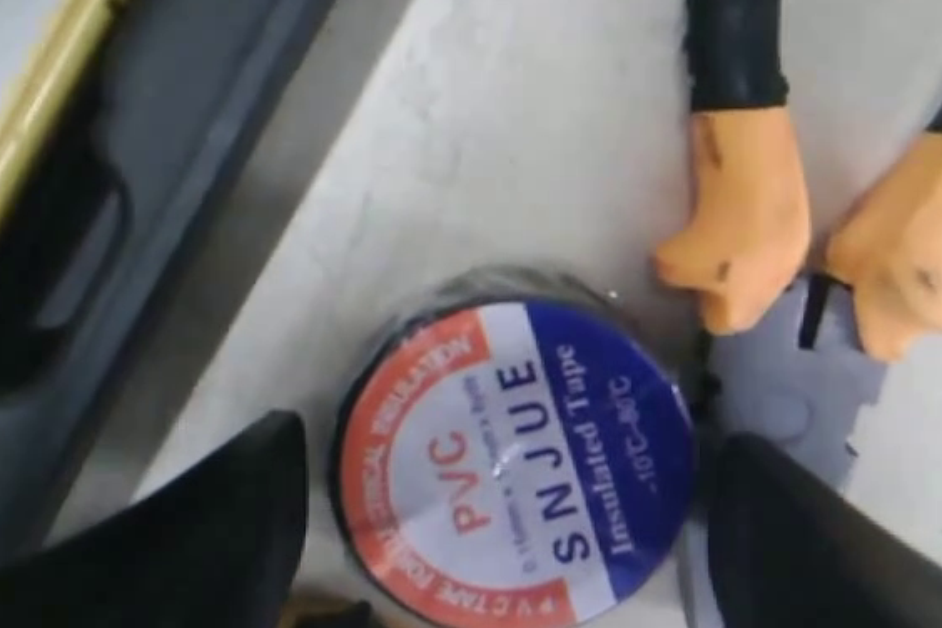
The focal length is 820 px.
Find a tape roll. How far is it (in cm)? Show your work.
Position in the image: (513, 468)
Edges: (394, 321), (620, 602)
Size in pixels = sqrt((620 - 394)^2 + (602 - 321)^2) = 361 px
Physical size: about 5.3 cm
Depth = focal length * physical size / size in pixels = 820 * 5.3 / 361 = 12.0 cm
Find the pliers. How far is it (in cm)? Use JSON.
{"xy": [802, 344], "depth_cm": 12.1}
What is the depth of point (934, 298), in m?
0.114
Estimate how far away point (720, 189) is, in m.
0.116
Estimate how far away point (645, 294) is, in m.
0.132
